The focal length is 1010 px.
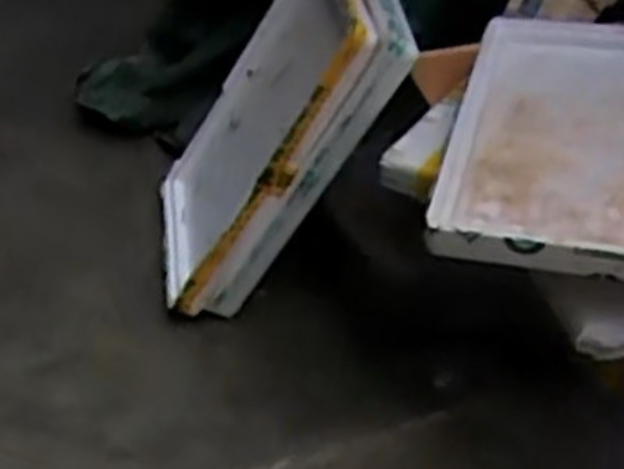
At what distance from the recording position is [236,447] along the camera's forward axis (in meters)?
1.554

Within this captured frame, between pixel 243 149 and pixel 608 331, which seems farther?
pixel 243 149

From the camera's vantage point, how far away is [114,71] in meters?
2.371

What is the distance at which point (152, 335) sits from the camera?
5.936 ft

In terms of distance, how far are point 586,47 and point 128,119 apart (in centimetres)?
110.4

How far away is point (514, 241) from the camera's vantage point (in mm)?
1219

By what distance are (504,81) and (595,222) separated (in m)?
0.343

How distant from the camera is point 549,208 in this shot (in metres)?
1.310

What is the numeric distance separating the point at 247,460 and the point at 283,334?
29.1 centimetres

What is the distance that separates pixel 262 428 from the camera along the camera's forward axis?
5.229ft

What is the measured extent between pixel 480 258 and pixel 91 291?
0.915 m

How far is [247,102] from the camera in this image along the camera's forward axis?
6.286ft

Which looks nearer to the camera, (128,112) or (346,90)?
(346,90)

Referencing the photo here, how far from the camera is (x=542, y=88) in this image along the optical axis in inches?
60.29

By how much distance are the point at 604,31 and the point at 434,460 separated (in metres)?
0.739

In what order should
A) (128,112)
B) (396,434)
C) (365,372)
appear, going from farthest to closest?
1. (128,112)
2. (365,372)
3. (396,434)

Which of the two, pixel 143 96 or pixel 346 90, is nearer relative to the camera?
pixel 346 90

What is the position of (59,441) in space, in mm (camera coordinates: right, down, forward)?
(-390, 321, 1545)

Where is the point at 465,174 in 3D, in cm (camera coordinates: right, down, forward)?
(20.3, -7.9, 133.3)

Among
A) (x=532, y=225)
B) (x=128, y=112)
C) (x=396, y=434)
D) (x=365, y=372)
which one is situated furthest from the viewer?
(x=128, y=112)

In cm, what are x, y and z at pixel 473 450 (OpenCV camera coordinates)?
(24.4, 32.8, 152.3)

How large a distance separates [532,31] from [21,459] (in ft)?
3.503

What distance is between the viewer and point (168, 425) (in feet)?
5.127
